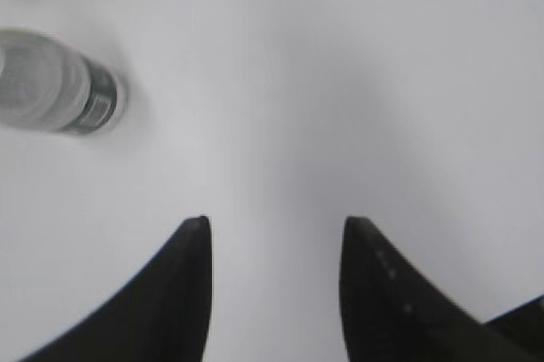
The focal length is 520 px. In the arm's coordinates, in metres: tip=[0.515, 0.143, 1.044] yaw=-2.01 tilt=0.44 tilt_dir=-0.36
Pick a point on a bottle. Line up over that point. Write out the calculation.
Bottle: pixel (19, 78)
Going straight down, the gripper lands at: (281, 189)
Error right in the picture ≈ -0.137 m
Error up in the picture ≈ 0.064 m
Picture right, in the arm's axes = (cos(yaw), sin(yaw)) = (cos(-2.01), sin(-2.01)) = (-0.425, -0.905)
Picture up, in the arm's axes = (-sin(yaw), cos(yaw)) = (0.905, -0.425)
Move = error right * picture right + error up * picture up = -0.137 * (-0.425, -0.905) + 0.064 * (0.905, -0.425) = (0.116, 0.097) m
Goal = tip + move = (0.515, 0.143) + (0.116, 0.097) = (0.631, 0.240) m
Distance to move = sqrt(0.116^2 + 0.097^2) = 0.151 m
Already lined up (within 0.02 m)? 0.151 >= 0.02, so no
